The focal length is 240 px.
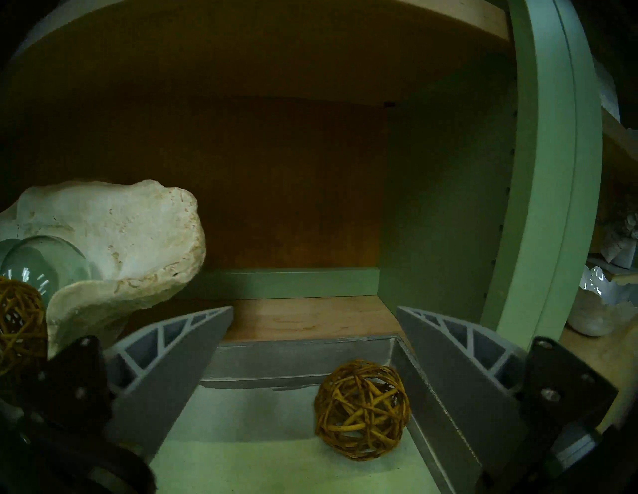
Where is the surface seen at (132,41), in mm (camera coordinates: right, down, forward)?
(-148, -166, 148)

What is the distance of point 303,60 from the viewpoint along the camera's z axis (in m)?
0.221

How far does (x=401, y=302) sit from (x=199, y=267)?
0.301 meters

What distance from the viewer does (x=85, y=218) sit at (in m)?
0.225

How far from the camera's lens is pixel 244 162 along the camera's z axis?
0.386 meters

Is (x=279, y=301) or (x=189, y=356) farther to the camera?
(x=279, y=301)

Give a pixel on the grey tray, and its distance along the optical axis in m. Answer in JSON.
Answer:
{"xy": [293, 358], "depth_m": 0.252}

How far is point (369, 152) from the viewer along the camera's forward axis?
40.5cm

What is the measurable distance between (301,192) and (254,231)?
0.106 m

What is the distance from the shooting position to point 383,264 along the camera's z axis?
17.15 inches

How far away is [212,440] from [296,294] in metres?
0.277

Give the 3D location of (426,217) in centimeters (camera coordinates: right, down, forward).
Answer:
(14.4, -3.5, 30.5)

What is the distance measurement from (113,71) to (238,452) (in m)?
0.393

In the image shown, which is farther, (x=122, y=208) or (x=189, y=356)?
(x=122, y=208)

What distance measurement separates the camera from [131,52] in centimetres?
17.0

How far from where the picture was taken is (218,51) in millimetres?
197

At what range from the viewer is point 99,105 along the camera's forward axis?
0.320m

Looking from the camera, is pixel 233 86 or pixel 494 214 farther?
pixel 233 86
